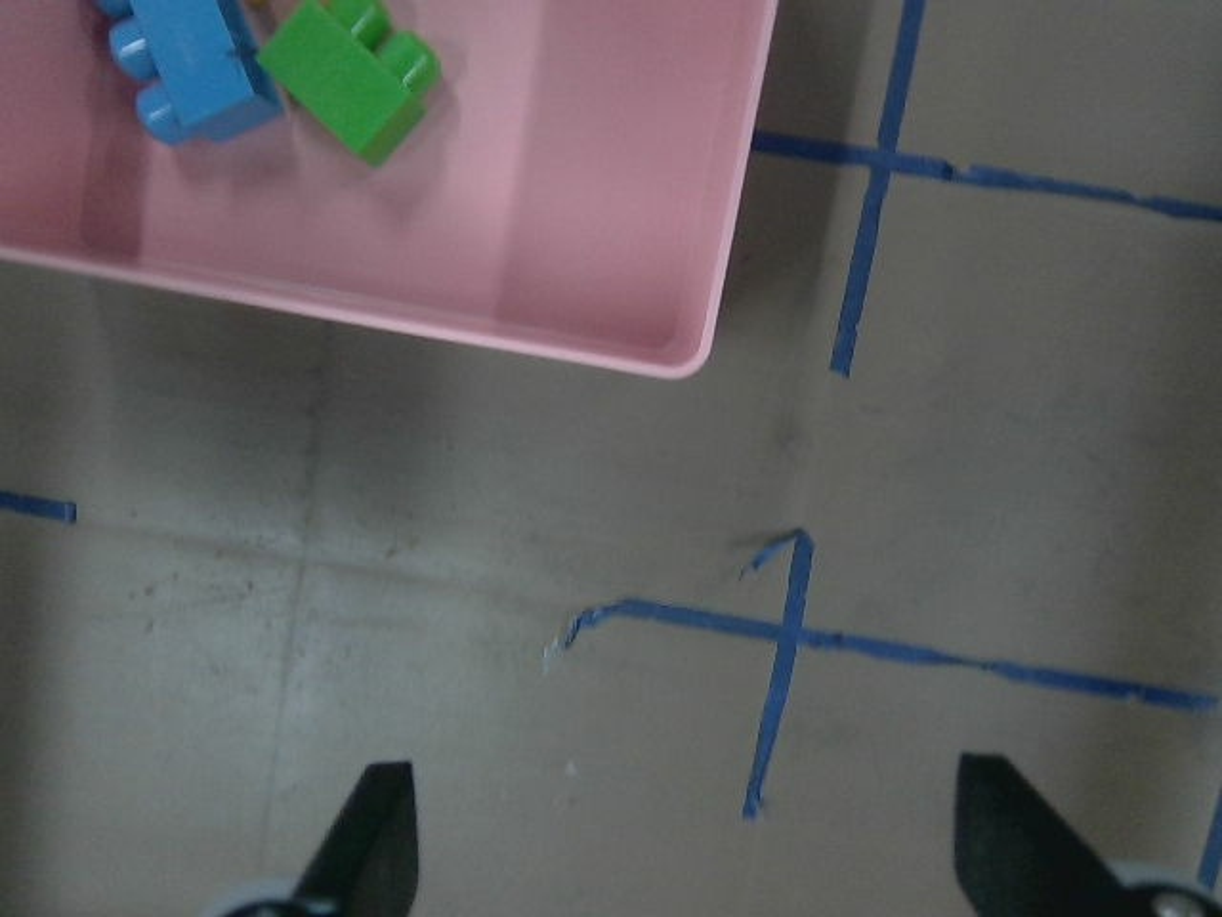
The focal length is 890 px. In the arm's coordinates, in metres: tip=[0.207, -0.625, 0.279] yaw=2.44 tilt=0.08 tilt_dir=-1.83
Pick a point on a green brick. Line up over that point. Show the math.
Green brick: at (363, 75)
Spot straight below the gripper: (661, 551)
Offset right in the picture ≈ -0.128 m
Offset up in the picture ≈ 0.221 m
Picture right, in the arm's axes = (cos(yaw), sin(yaw)) = (cos(2.44), sin(2.44)) = (-0.764, 0.645)
Picture up, in the arm's axes = (-sin(yaw), cos(yaw)) = (-0.645, -0.764)
Move = offset right × picture right + offset up × picture up = -0.128 × (-0.764, 0.645) + 0.221 × (-0.645, -0.764) = (-0.045, -0.251) m
New position = tip + move = (0.207, -0.625) + (-0.045, -0.251) = (0.162, -0.876) m
Length of the move = √((-0.045)² + (-0.251)²) = 0.255 m
Lined up before moving (within 0.02 m)? 0.255 ≥ 0.02, so no
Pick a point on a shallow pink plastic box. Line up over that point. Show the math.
Shallow pink plastic box: at (554, 211)
Spot straight below the gripper: (661, 551)
Offset right in the picture ≈ -0.048 m
Offset up in the picture ≈ 0.169 m
Picture right, in the arm's axes = (cos(yaw), sin(yaw)) = (cos(2.44), sin(2.44)) = (-0.764, 0.645)
Picture up, in the arm's axes = (-sin(yaw), cos(yaw)) = (-0.645, -0.764)
Move = offset right × picture right + offset up × picture up = -0.048 × (-0.764, 0.645) + 0.169 × (-0.645, -0.764) = (-0.072, -0.160) m
New position = tip + move = (0.207, -0.625) + (-0.072, -0.160) = (0.135, -0.785) m
Length of the move = √((-0.072)² + (-0.160)²) = 0.175 m
Lined up before moving (within 0.02 m)? 0.175 ≥ 0.02, so no
